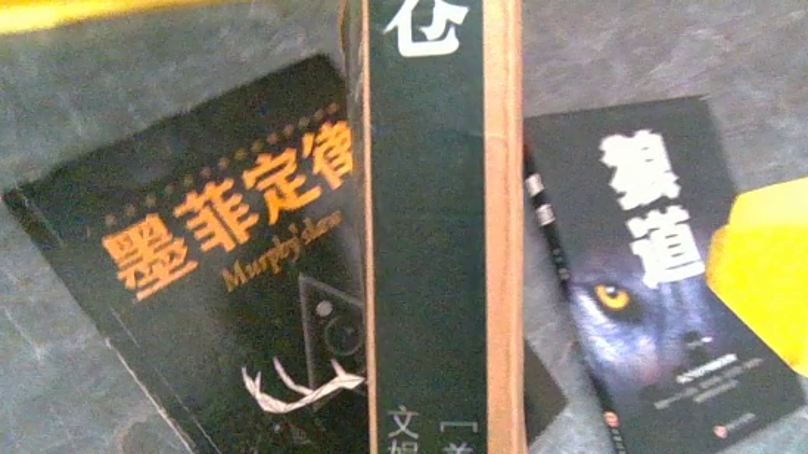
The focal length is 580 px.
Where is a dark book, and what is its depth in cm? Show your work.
Location: (630, 187)
Endpoints: (605, 110), (718, 449)
Size in the image = √((718 - 605)² + (449 - 110)²) = 357 px
Physical size ≈ 20.6 cm
Depth = focal length × physical size / size in the image = 580 × 20.6 / 357 = 33.5 cm
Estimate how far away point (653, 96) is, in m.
0.391
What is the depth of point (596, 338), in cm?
30.8
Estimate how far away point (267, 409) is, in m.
0.230
